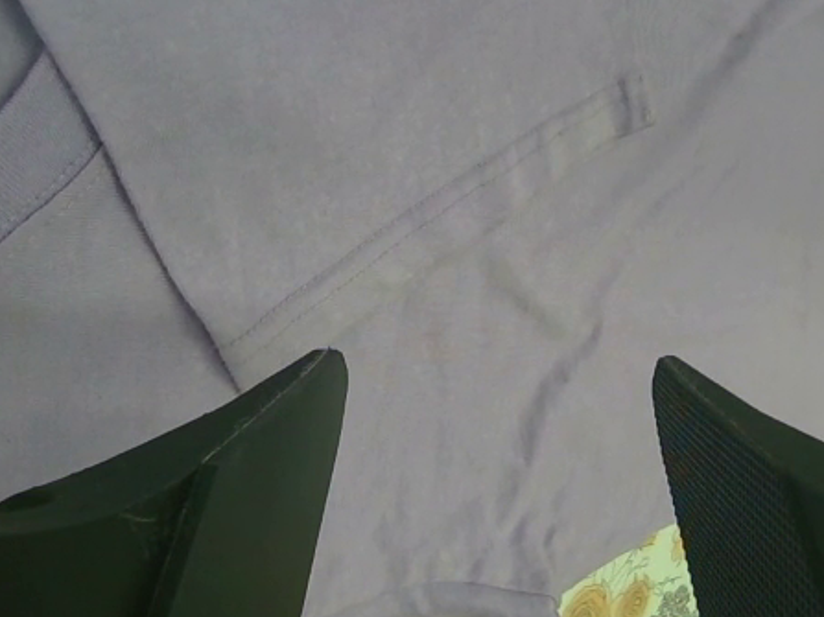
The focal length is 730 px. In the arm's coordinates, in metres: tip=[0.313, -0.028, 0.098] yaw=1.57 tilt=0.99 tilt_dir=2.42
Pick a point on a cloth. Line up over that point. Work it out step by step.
Cloth: at (478, 107)
Going straight down, the gripper lands at: (297, 302)
Gap right in the image ≈ 0.068 m
Gap up in the image ≈ 0.055 m
Image right, in the arm's axes = (cos(yaw), sin(yaw)) = (cos(1.57), sin(1.57)) = (0.001, 1.000)
Image up, in the arm's axes = (-sin(yaw), cos(yaw)) = (-1.000, 0.001)
Move = gap right × image right + gap up × image up = 0.068 × (0.001, 1.000) + 0.055 × (-1.000, 0.001) = (-0.055, 0.068) m
Goal = tip + move = (0.313, -0.028) + (-0.055, 0.068) = (0.258, 0.040) m
Length of the move = √((-0.055)² + 0.068²) = 0.087 m
Lined up before the move (within 0.02 m)? 0.087 ≥ 0.02, so no
